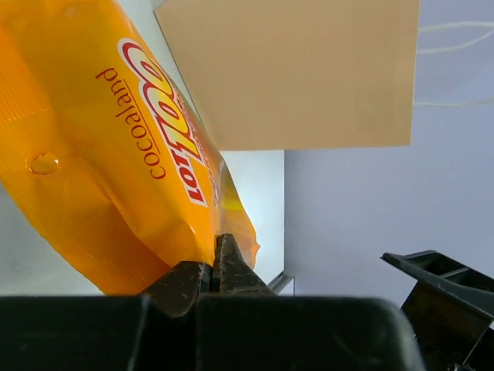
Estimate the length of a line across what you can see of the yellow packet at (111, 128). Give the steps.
Physical span ≈ 7.2 cm
Endpoints: (12, 196), (174, 86)
Span in the image = sqrt((174 - 12)^2 + (196 - 86)^2) = 196 px
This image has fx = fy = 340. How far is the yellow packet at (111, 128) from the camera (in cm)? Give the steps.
Depth = focal length * physical span / span in the image = 340 * 7.2 / 196 = 12.5 cm
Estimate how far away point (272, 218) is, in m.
0.768
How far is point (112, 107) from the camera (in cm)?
11.7
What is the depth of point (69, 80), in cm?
11.8
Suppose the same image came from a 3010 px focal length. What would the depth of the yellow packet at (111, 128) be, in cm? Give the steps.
Depth = focal length * physical span / span in the image = 3010 * 7.2 / 196 = 110.6 cm
